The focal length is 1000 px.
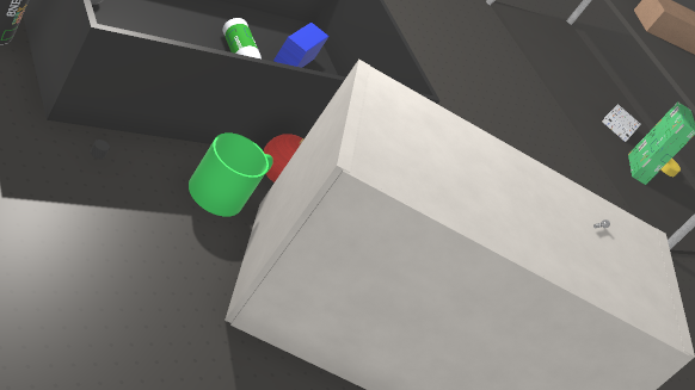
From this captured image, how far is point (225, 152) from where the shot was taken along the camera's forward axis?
1459 millimetres

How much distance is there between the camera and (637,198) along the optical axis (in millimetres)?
2154

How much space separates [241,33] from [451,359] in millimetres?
719

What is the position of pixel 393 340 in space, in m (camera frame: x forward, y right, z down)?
(1.283, 0.059, 0.187)

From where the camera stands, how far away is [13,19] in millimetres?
1415

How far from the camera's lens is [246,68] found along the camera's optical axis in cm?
143.9

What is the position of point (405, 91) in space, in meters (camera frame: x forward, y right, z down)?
(1.337, 0.078, -0.140)

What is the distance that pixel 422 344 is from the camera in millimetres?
1281

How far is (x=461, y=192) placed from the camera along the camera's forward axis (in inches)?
48.49

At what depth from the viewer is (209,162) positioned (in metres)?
1.397

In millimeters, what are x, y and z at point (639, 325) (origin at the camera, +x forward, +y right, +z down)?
(1233, 364, 162)

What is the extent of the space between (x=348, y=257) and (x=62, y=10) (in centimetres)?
54.0

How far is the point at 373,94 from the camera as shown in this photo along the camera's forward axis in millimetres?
1286

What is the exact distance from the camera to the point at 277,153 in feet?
4.940
